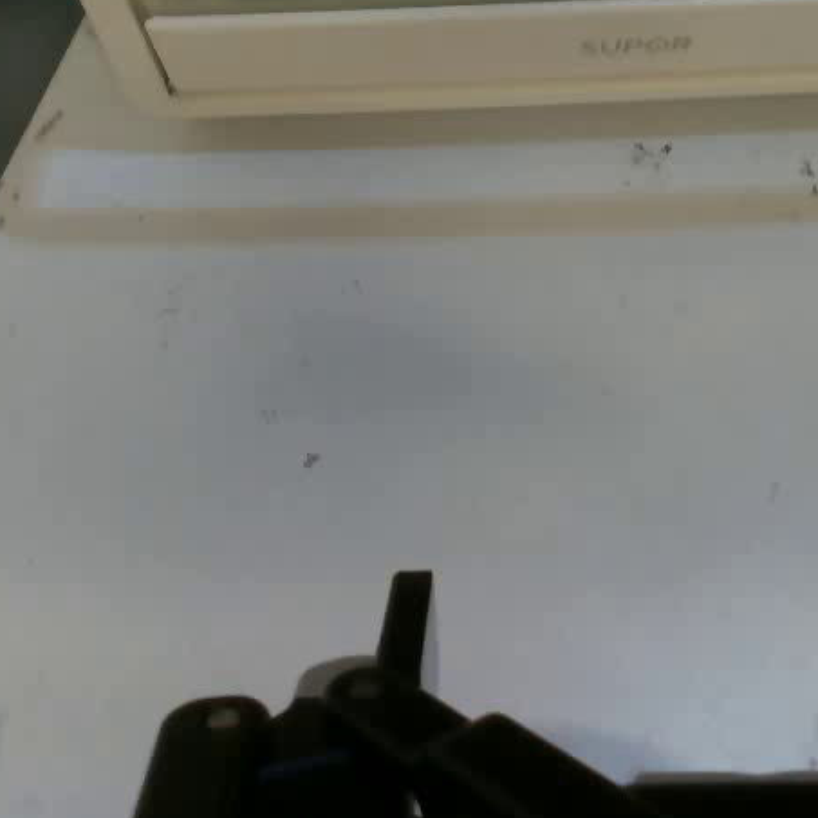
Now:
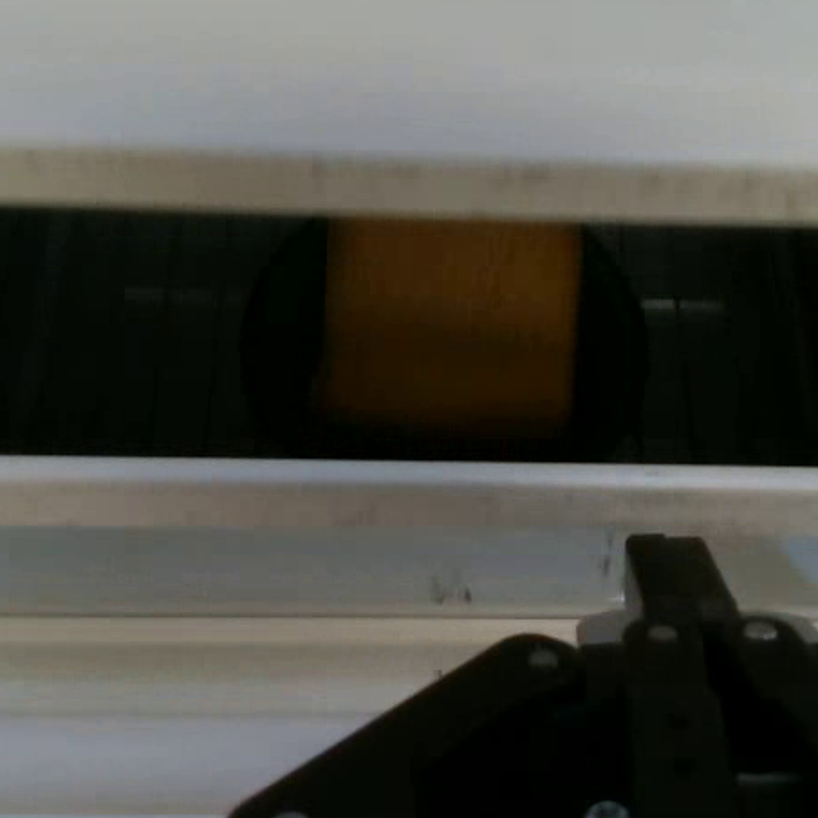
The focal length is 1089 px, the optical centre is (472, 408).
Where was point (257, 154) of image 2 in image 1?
out of view
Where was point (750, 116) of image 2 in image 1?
out of view
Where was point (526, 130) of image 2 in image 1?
out of view
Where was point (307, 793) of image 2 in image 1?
on the gripper
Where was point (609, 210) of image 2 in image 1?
out of view
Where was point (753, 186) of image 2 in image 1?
out of view
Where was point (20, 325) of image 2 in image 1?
out of view
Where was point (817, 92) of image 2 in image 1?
out of view
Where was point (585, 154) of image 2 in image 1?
out of view
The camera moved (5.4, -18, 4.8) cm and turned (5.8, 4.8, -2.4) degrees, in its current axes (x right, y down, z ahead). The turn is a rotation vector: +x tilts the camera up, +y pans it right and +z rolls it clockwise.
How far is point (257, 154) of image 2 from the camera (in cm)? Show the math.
Same point in image 1: out of view, so can't triangulate
Estimated depth ≈ 20.0 cm
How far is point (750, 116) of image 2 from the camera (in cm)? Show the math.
Same point in image 1: out of view, so can't triangulate
Estimated depth ≈ 20.9 cm
